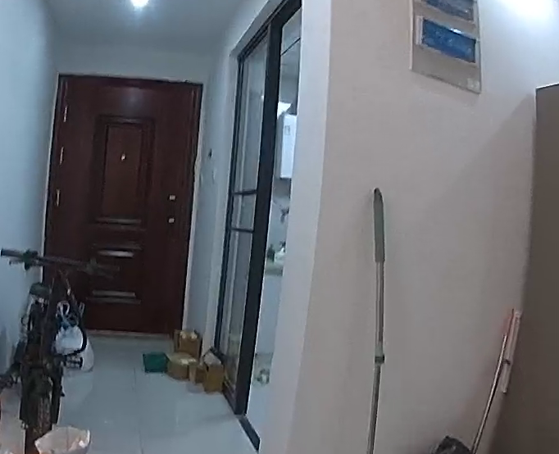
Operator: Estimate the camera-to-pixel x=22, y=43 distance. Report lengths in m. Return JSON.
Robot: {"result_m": 2.48}
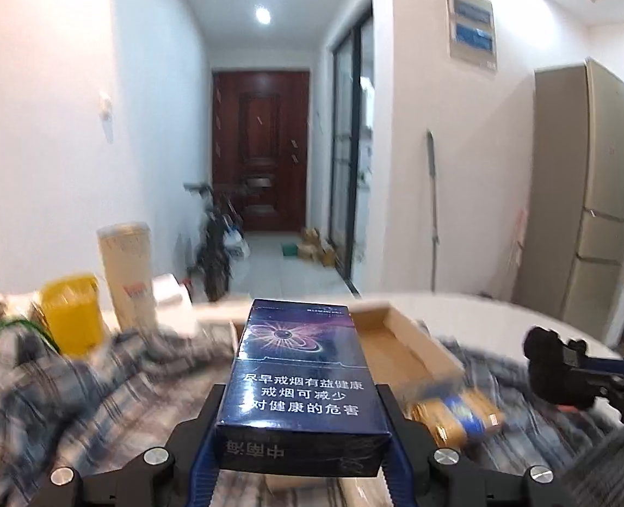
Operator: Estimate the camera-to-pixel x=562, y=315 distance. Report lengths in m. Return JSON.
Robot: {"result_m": 1.45}
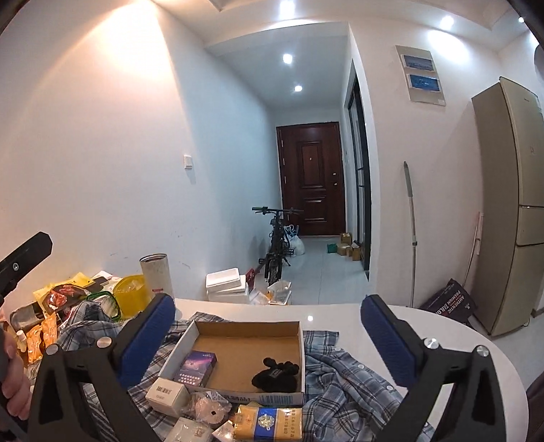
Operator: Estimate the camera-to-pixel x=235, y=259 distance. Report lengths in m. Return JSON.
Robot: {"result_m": 2.14}
